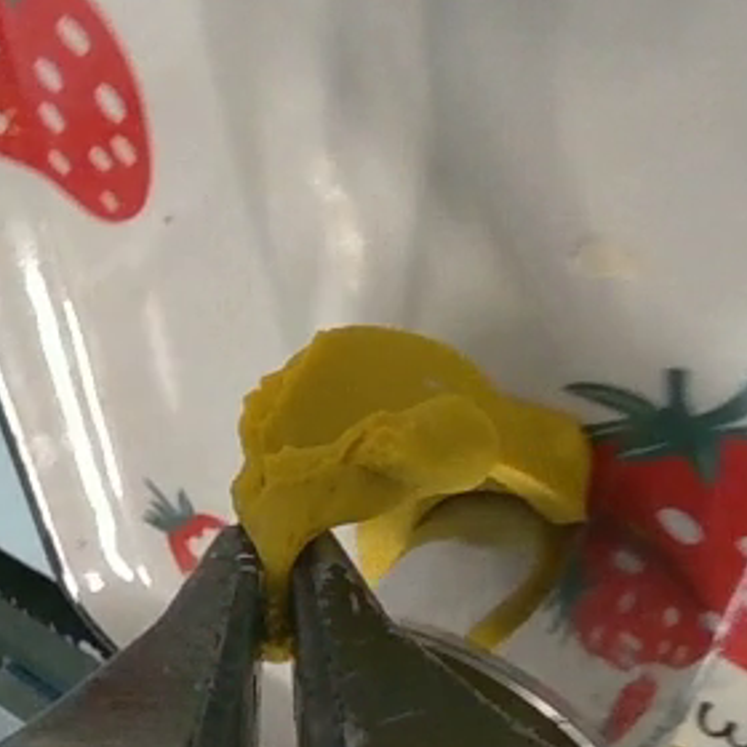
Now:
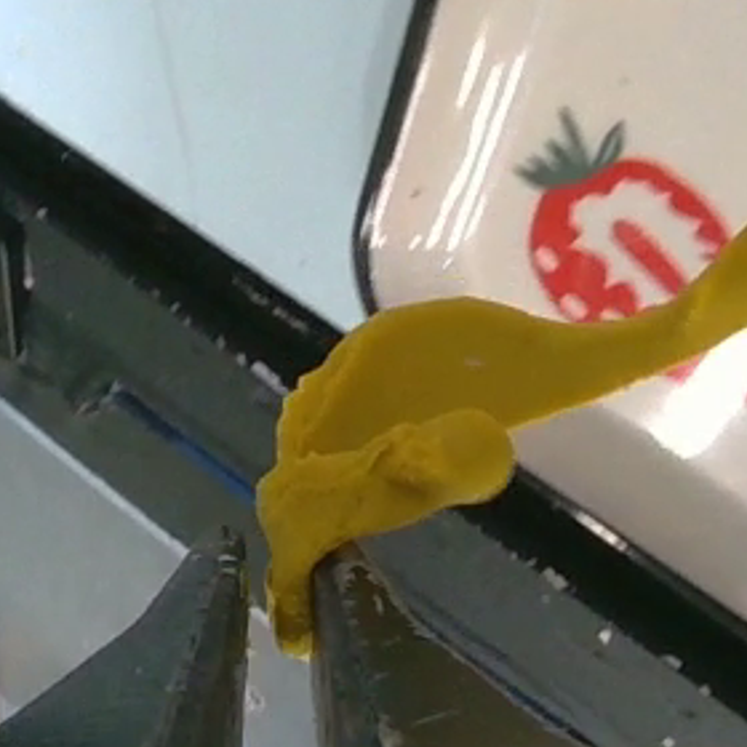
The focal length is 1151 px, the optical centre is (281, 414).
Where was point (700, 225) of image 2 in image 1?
hidden
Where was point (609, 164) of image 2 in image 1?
[190, 516]
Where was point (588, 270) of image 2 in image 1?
hidden
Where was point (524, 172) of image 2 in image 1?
[148, 520]
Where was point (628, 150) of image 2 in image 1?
[195, 508]
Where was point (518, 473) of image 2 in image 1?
hidden
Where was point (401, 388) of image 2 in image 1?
moved
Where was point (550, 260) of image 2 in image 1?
hidden
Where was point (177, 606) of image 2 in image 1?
on the gripper
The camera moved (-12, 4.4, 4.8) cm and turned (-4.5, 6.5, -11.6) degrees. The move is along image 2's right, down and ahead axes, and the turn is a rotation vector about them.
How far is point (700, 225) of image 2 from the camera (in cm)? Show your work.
Match in image 1: hidden, so can't triangulate
Depth ≈ 22.0 cm
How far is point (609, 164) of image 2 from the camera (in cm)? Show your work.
Match in image 1: (190, 516)
Lens distortion: small
With the camera's turn undone = (190, 516) rotated by (4.5, -6.5, 11.6) degrees = (48, 393)
Disparity in x = 48 − 609 = -561 px
Pixels from centre = 48 − 281 = -233 px
Depth = (focal length × move right − pixels from centre × move ahead) / disparity = (1151 × (-12) − (-233) × 4.8) / (-561) = (-13812 − (-1118.4)) / (-561) = -12693.6 / (-561) = 22.6 cm
